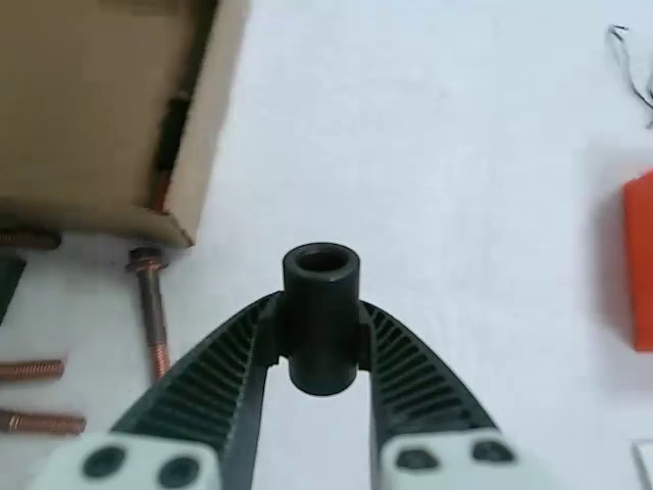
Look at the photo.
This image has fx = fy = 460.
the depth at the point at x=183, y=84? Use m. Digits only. 0.257
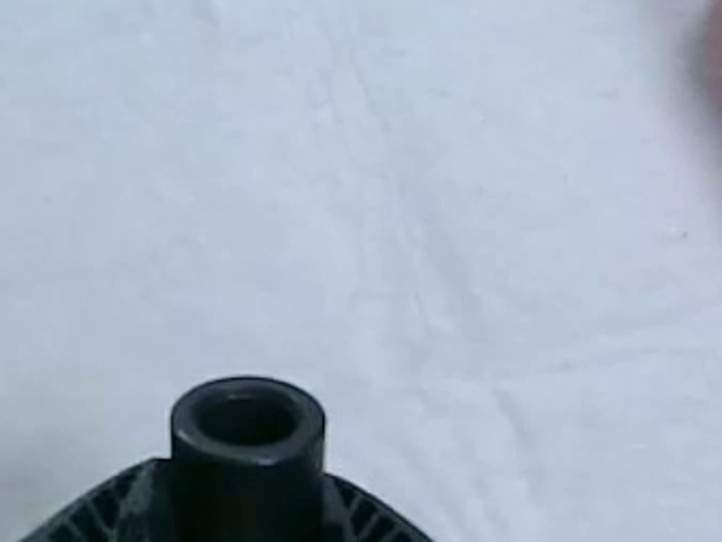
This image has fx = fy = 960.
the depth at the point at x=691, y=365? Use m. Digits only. 0.219
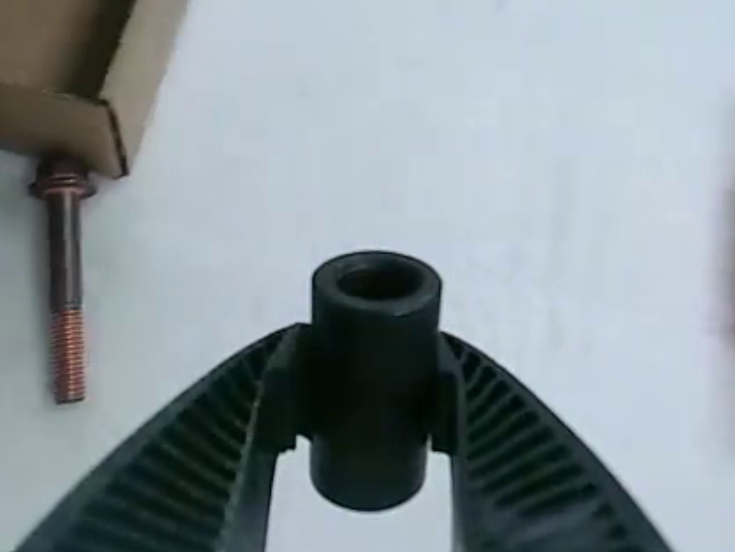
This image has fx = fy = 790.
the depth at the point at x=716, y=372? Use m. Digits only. 0.286
